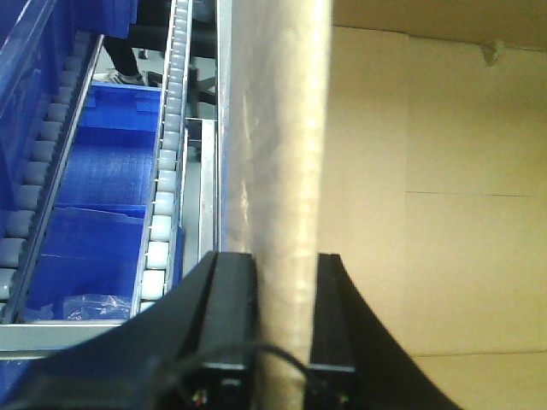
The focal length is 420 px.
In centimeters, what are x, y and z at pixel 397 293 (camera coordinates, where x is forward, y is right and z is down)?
(33.6, 10.7, 8.5)

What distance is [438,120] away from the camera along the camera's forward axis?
1.158 feet

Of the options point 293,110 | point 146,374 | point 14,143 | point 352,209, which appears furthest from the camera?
point 14,143

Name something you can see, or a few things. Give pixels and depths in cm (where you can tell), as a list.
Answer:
- pale grey cylindrical rollers [163, 189]: 56.7 cm
- crinkled clear plastic bag [90, 302]

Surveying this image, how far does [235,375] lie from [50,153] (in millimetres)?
578

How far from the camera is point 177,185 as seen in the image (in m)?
0.581

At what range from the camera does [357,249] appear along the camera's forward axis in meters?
0.333

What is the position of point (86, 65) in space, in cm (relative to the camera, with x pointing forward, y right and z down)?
(70.7, -29.0, -20.0)

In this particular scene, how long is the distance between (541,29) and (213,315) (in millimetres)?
358

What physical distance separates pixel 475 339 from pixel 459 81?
0.211 metres

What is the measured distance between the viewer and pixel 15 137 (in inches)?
18.68

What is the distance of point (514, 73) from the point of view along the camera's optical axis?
36.2cm

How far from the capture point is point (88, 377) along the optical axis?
0.202 feet

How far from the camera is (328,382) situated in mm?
73

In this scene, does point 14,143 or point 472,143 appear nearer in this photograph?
point 472,143

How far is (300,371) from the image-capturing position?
0.255ft

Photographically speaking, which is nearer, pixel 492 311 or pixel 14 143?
pixel 492 311

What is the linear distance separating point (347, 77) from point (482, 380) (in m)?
0.248
